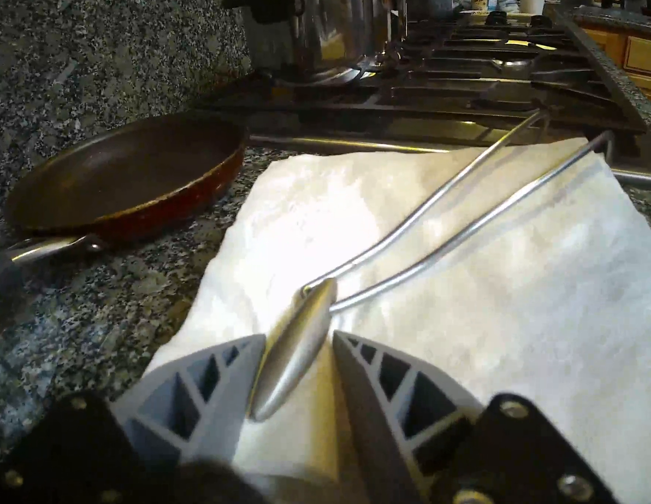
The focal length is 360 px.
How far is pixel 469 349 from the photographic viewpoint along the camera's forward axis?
0.339 ft

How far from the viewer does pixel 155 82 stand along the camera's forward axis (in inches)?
17.44

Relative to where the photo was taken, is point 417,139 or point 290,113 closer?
point 417,139

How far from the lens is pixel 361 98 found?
35.8cm

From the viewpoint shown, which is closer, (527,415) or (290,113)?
(527,415)

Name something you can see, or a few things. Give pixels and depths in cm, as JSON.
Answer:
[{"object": "steel pot", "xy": [322, 28], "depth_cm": 34.4}]

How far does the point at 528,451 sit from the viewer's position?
0.064m

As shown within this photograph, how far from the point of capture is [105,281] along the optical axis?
21.7 centimetres

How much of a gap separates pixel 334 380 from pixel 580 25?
6.237 ft

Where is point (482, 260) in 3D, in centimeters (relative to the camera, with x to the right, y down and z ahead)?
(5.7, 0.3, 13.1)

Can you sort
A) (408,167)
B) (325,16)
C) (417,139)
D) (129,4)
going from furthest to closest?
1. (129,4)
2. (325,16)
3. (417,139)
4. (408,167)

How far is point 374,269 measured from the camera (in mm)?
136

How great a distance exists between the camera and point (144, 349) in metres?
0.171

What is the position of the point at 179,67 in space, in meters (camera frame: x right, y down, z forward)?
(-0.204, -0.262, 0.471)

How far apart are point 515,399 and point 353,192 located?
116 millimetres

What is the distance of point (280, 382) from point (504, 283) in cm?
8.0

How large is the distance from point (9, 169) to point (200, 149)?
0.658ft

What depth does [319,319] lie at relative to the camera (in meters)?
0.118
